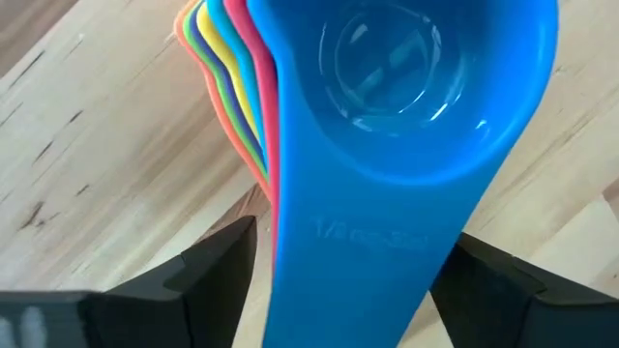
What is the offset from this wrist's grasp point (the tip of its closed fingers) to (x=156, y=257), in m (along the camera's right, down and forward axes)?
(-0.075, 0.015, 0.022)

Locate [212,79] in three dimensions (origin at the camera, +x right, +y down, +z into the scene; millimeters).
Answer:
(-35, -34, 109)

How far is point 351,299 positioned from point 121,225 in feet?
0.325

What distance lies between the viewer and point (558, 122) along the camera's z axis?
0.495 ft

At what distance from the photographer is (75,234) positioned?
12.3 cm

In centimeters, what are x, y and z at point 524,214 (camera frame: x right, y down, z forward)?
(11.0, 1.9, 16.0)

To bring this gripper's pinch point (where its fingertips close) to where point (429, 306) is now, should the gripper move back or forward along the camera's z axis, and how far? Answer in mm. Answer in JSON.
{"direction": "forward", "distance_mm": 55}

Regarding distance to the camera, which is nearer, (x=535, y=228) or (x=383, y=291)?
(x=383, y=291)

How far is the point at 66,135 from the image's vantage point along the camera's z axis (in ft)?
0.374

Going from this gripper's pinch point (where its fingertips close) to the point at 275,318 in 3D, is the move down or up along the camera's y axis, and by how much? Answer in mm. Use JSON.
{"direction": "down", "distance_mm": 17}

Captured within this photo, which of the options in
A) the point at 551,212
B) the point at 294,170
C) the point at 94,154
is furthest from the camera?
the point at 551,212

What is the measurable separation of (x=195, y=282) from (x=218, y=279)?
11 mm

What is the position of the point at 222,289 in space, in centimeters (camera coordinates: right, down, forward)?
(-2.1, 2.7, 7.6)

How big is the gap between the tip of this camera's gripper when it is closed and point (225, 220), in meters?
0.052

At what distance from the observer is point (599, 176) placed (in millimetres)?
163

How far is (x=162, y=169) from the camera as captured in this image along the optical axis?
0.404ft

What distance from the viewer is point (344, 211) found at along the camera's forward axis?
2.61 inches

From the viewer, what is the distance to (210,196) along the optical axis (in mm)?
129

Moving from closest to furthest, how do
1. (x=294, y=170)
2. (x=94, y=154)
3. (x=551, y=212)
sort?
(x=294, y=170), (x=94, y=154), (x=551, y=212)

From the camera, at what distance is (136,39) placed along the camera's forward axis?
111 mm

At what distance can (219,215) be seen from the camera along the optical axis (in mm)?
132

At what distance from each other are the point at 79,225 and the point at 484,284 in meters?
0.141

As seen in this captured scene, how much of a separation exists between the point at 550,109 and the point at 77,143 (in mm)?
205

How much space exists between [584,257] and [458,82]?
0.168 m

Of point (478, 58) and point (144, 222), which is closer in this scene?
point (478, 58)

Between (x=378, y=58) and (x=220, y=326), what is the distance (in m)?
0.082

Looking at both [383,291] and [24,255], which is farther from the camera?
[24,255]
